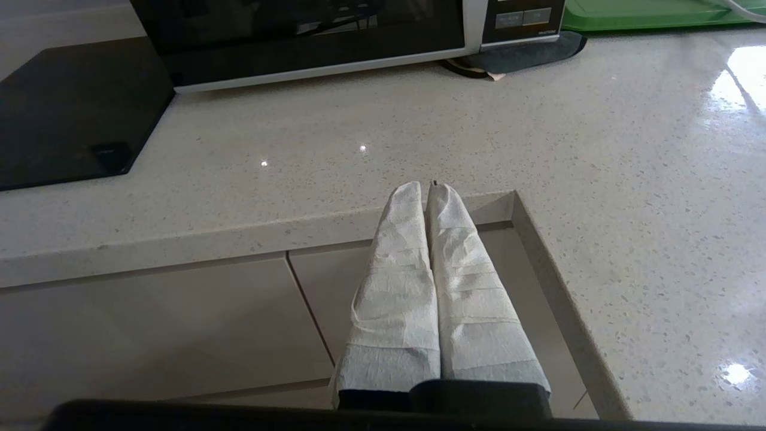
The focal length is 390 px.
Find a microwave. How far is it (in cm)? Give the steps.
Location: (230, 43)
Opposite edges: (154, 46), (503, 46)
Size in the image = 503 − 154 = 349 px
Actual size ≈ 40.9 cm
Distance from the camera = focal length × actual size / size in the image = 390 × 40.9 / 349 = 45.7 cm
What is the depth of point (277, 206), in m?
0.357
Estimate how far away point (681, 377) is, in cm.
21.7
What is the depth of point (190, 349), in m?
0.436
